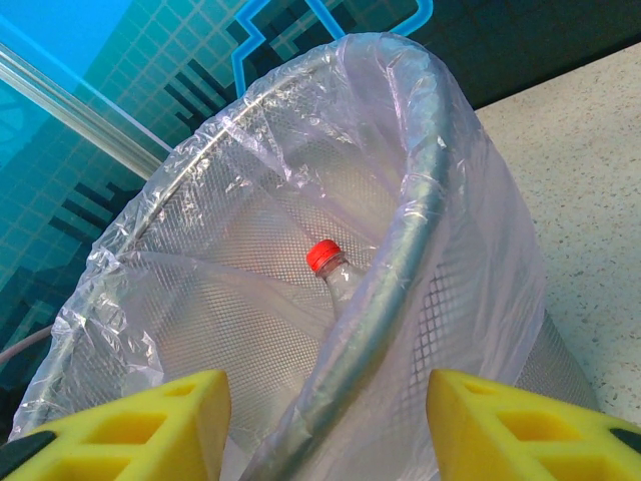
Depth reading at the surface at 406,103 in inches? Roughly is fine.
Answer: 5 inches
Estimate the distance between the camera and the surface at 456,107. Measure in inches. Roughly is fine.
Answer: 5 inches
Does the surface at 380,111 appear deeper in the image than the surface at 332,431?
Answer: yep
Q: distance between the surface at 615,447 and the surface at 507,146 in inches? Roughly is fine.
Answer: 19 inches
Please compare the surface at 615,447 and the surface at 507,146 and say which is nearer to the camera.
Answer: the surface at 615,447
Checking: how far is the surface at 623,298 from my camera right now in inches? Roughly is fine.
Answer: 12 inches
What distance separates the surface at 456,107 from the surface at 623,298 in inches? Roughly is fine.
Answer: 11 inches
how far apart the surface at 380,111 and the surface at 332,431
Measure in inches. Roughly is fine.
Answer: 7 inches
